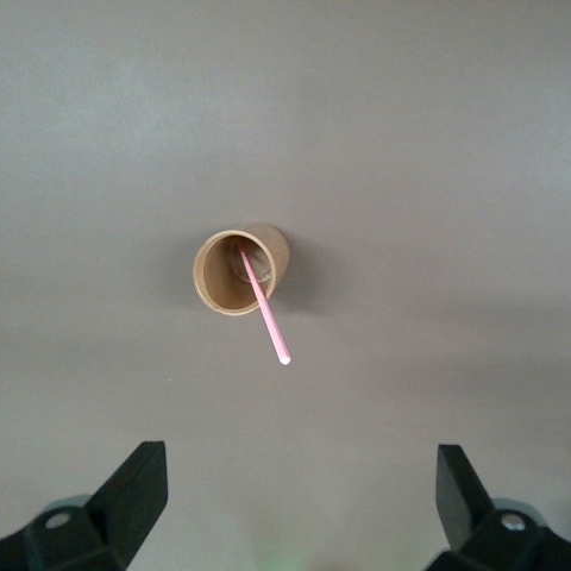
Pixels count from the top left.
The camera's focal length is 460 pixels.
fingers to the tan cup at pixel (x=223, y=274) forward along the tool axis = 345 millimeters
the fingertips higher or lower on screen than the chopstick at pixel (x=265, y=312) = lower
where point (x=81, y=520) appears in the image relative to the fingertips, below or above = below
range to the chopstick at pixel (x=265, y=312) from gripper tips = 266 millimeters
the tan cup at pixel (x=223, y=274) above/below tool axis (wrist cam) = 35 millimeters up
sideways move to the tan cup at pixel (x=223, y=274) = 110 millimeters left
